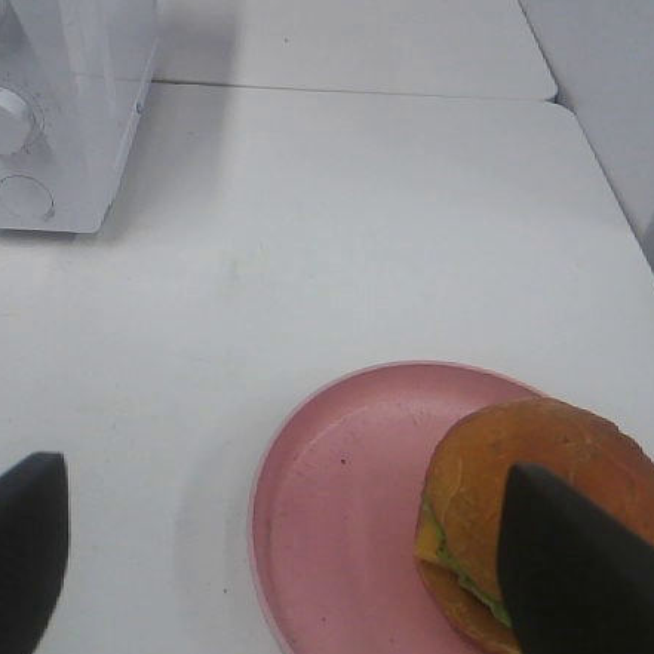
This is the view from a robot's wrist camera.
Is the pink plate at (331, 530) on the left or right of the gripper as seen in the photo?
Right
Is the burger at (558, 445) on the left or right of the gripper as seen in the photo?
Right
how far forward must the claw go to be level with the pink plate at (331, 530)
Round it.
8 inches
Robot self-check: advance 8 inches in gripper direction; still short of the burger at (558, 445)? (yes/no)
No
